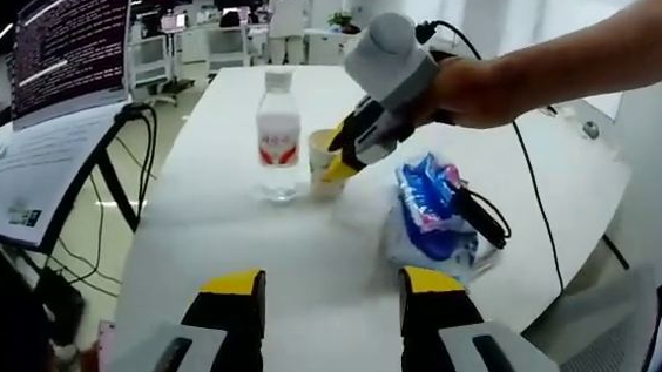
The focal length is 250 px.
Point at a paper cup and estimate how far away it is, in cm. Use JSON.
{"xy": [319, 157], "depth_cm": 31.6}
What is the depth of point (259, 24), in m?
3.065
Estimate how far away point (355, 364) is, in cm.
16.9
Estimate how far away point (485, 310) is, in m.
0.209
